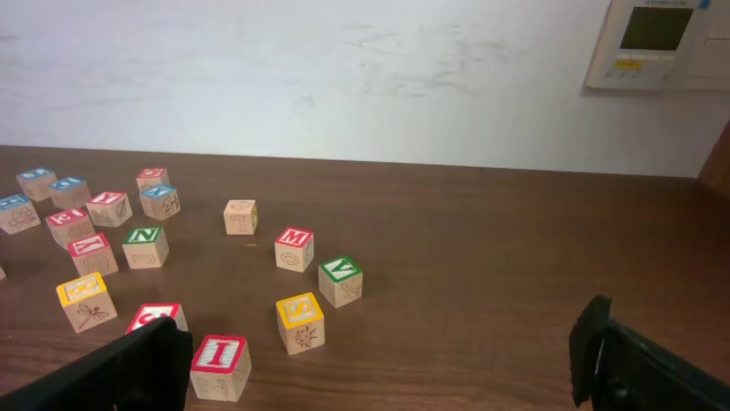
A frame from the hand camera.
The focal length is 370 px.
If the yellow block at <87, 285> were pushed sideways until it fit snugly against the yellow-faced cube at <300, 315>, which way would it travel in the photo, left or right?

right

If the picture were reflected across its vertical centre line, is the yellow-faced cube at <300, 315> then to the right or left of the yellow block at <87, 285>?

left

